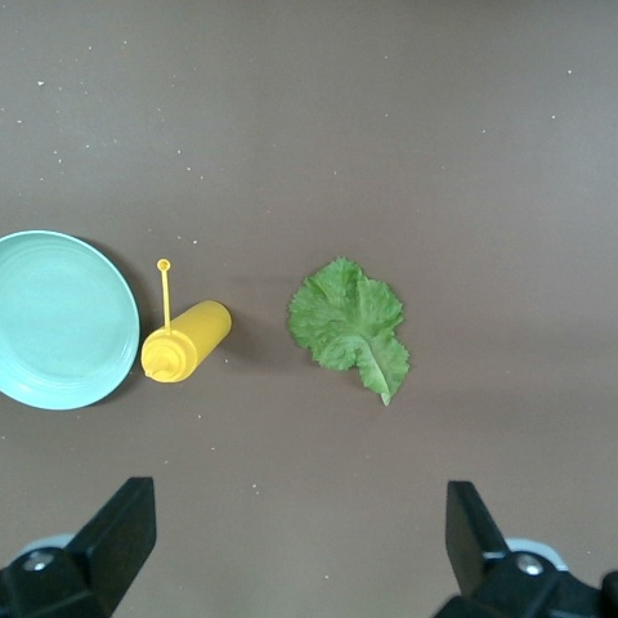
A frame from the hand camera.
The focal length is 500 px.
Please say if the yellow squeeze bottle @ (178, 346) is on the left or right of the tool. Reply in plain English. From the hand's current position, the yellow squeeze bottle @ (178, 346) is to the left.
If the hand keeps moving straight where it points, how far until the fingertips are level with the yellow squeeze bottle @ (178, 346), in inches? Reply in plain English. Projected onto the approach axis, the distance from the fingertips to the yellow squeeze bottle @ (178, 346) comes to 9.9 in.
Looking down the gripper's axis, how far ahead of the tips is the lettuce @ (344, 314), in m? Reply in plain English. Counting only the direction the gripper points, the lettuce @ (344, 314) is ahead of the jaw tips by 0.386 m.
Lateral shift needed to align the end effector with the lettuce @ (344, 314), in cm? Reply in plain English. The lateral offset of the lettuce @ (344, 314) from the gripper fingertips is 2.1 cm to the right.
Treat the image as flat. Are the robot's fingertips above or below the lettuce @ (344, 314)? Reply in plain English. The robot's fingertips appear below the lettuce @ (344, 314) in the image.
